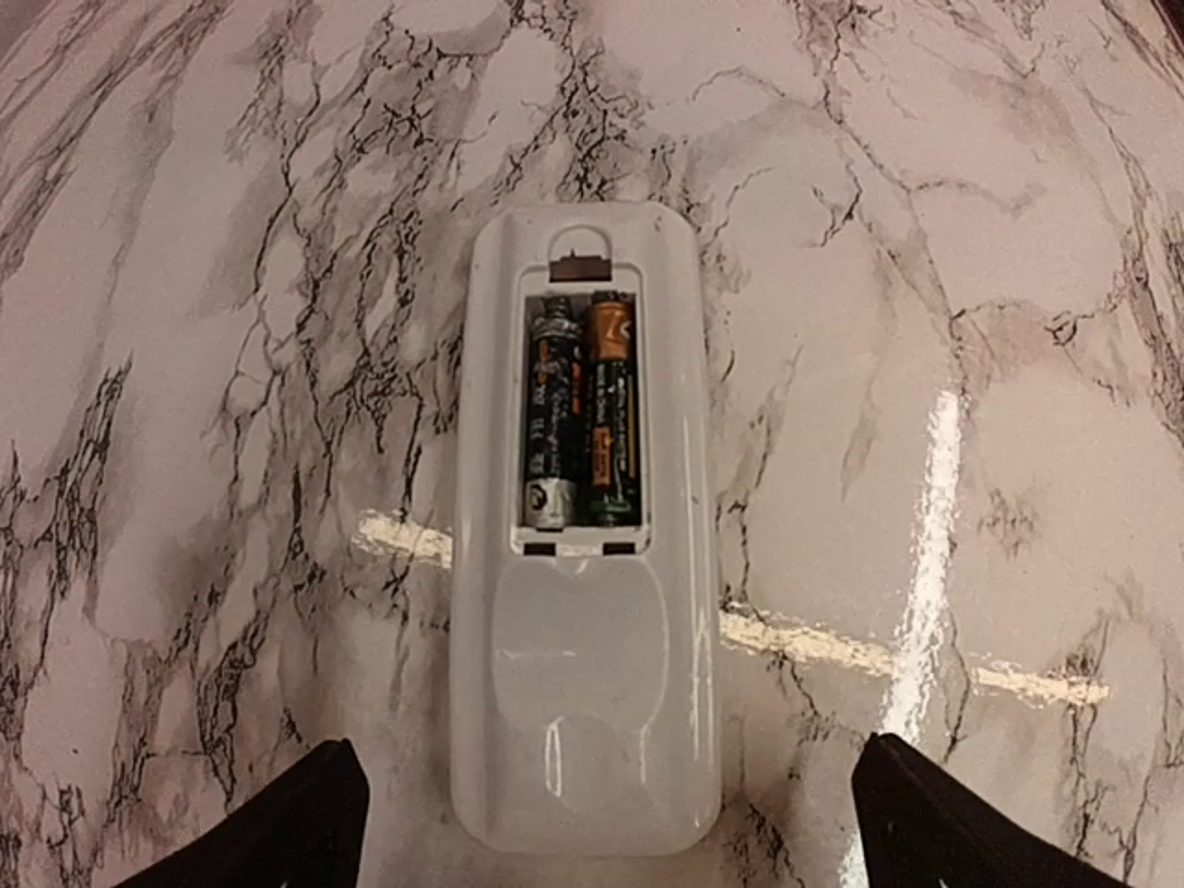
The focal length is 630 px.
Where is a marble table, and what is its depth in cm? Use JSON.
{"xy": [962, 222], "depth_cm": 14.7}
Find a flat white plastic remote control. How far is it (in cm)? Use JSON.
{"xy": [583, 703], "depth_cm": 9.7}
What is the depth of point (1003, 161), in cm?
15.4
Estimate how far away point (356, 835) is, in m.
0.087
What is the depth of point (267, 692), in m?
0.119
